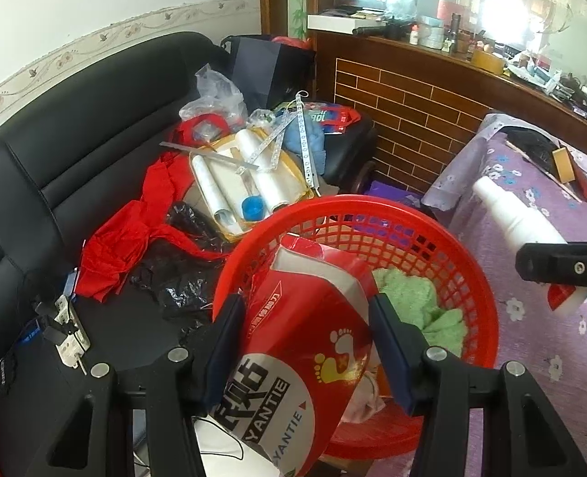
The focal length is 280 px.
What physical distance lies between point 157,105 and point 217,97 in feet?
0.693

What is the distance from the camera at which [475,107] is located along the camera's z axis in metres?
0.659

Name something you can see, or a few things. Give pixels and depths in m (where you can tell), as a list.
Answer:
- red mesh basket (468, 260)
- green cloth (418, 301): 0.200 m
- black sofa (59, 178)
- brick counter (423, 114): 0.807 m

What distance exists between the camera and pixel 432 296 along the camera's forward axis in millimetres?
203

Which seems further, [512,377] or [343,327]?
[343,327]

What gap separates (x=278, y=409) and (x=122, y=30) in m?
1.224

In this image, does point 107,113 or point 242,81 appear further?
point 242,81

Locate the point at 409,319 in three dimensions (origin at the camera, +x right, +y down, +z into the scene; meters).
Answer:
(0.089, 0.063, 0.196)

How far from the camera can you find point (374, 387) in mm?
182

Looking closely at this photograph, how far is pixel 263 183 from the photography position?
668 millimetres

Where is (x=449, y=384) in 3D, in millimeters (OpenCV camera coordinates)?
(42, 41, 60)

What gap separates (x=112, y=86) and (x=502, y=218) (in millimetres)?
982

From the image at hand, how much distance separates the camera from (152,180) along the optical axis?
764 mm

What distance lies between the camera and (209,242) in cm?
66.3

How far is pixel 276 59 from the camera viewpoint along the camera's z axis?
793mm

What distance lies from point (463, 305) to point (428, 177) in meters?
0.881

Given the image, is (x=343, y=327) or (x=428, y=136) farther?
(x=428, y=136)

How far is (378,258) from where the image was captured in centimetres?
26.9
